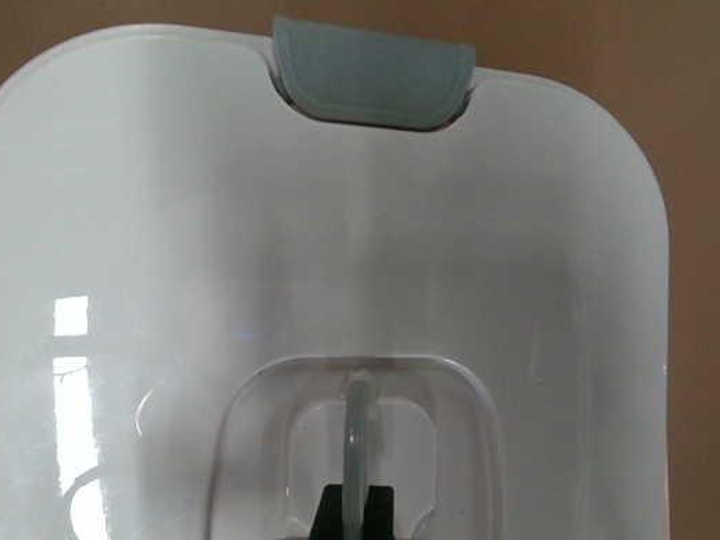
The grey clip at (373,77) — real length?
Options: 30.9 cm | 14.7 cm | 7.0 cm
7.0 cm
I'm about to grab the grey clip at (373,77). How wide is it?
Options: 3.2 cm | 4.5 cm
3.2 cm
I want to know how far the thin upright handle at (356,407) is from the camera.
Options: 66.2 cm | 18.4 cm | 125.8 cm | 34.9 cm
18.4 cm
